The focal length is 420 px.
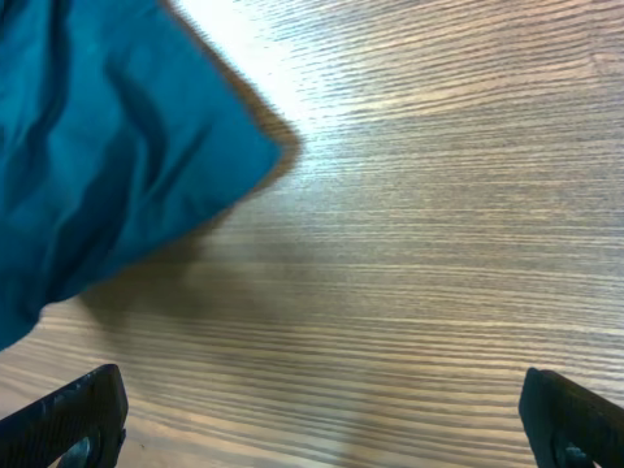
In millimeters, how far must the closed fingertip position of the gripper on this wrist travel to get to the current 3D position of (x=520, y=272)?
163

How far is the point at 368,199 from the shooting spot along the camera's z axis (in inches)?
9.60

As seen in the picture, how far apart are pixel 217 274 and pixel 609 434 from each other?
0.895 feet

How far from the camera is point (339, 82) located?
23.1 centimetres

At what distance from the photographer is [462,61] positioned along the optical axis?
20.1cm

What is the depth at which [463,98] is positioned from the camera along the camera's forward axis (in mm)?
206

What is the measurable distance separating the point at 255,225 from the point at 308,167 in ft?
0.19

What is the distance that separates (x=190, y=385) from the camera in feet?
1.20

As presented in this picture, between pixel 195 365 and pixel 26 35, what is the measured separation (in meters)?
0.27

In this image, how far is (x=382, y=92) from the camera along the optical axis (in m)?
0.22

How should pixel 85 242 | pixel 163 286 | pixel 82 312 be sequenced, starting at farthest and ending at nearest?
pixel 82 312 > pixel 163 286 > pixel 85 242

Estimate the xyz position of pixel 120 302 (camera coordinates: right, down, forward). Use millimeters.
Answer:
(-165, 59, 371)

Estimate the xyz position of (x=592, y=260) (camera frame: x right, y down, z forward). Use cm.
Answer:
(13.9, 1.3, 20.1)

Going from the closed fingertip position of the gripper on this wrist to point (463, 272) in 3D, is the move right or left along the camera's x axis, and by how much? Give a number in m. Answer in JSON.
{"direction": "right", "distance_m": 0.080}

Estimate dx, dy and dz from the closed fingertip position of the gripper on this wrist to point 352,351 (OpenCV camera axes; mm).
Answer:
(23, 44, 186)

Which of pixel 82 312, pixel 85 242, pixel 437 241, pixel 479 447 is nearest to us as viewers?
pixel 437 241

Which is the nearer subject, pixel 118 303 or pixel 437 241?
pixel 437 241

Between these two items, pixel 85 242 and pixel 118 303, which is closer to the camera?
pixel 85 242

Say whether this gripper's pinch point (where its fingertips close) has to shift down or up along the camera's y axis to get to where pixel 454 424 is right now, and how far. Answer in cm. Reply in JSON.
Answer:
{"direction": "down", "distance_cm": 8.7}

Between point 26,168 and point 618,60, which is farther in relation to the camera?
point 26,168

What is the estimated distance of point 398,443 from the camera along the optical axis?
11.31 inches

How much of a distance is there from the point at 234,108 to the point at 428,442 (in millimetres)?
249

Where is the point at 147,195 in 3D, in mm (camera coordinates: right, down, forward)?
(-109, -26, 286)

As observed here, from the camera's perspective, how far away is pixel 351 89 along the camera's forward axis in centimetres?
22.9

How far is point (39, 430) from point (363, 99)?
20.4cm

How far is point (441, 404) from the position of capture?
263 mm

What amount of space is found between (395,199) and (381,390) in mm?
132
